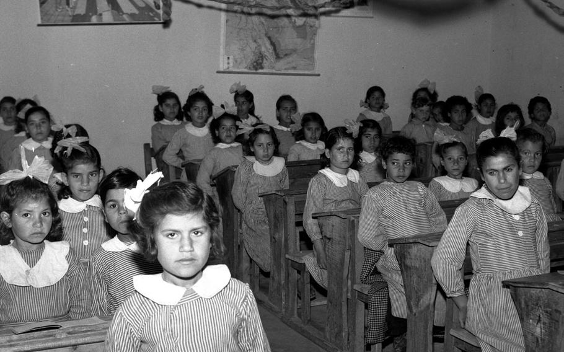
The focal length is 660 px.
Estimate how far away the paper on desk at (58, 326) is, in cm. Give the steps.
Edge pixels: (11, 330), (103, 319)
Physical size: about 29.3 cm
Size in pixels = sqrt((103 - 11)^2 + (330 - 319)^2) = 93 px
Depth = focal length * physical size / size in pixels = 660 * 29.3 / 93 = 207.9 cm
